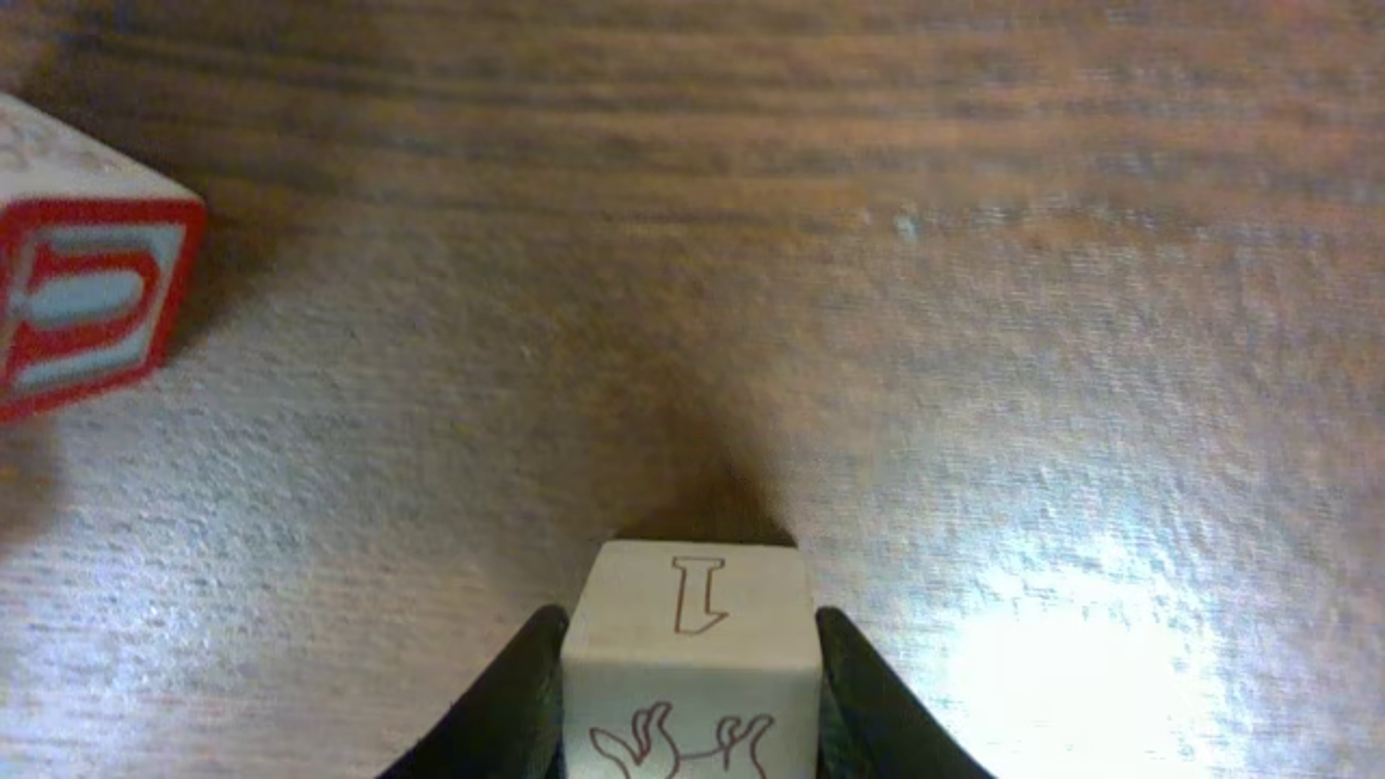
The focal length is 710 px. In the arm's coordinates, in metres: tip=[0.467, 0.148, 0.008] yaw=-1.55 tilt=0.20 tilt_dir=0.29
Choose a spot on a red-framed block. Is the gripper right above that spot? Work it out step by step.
Red-framed block: at (89, 293)
Going straight down, the gripper lands at: (684, 644)
Gap right in the image ≈ -0.075 m
Gap up in the image ≈ 0.047 m
Image right, in the arm's axes = (cos(yaw), sin(yaw)) = (cos(-1.55), sin(-1.55)) = (0.021, -1.000)
Image up, in the arm's axes = (-sin(yaw), cos(yaw)) = (1.000, 0.021)
Move = gap right * image right + gap up * image up = -0.075 * (0.021, -1.000) + 0.047 * (1.000, 0.021) = (0.045, 0.076) m
Target = tip + move = (0.467, 0.148) + (0.045, 0.076) = (0.512, 0.224) m
Distance to move = sqrt(0.045^2 + 0.076^2) = 0.088 m
Lined up (within 0.02 m)? 0.088 >= 0.02, so no
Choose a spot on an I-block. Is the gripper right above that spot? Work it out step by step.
I-block: at (693, 648)
Going straight down, the gripper lands at: (684, 644)
Gap right in the image ≈ 0.002 m
Gap up in the image ≈ 0.008 m
Image right, in the arm's axes = (cos(yaw), sin(yaw)) = (cos(-1.55), sin(-1.55)) = (0.021, -1.000)
Image up, in the arm's axes = (-sin(yaw), cos(yaw)) = (1.000, 0.021)
Move = gap right * image right + gap up * image up = 0.002 * (0.021, -1.000) + 0.008 * (1.000, 0.021) = (0.008, -0.002) m
Target = tip + move = (0.467, 0.148) + (0.008, -0.002) = (0.475, 0.146) m
Distance to move = sqrt(0.008^2 + (-0.002)^2) = 0.008 m
Lined up (within 0.02 m)? 0.008 < 0.02, so yes
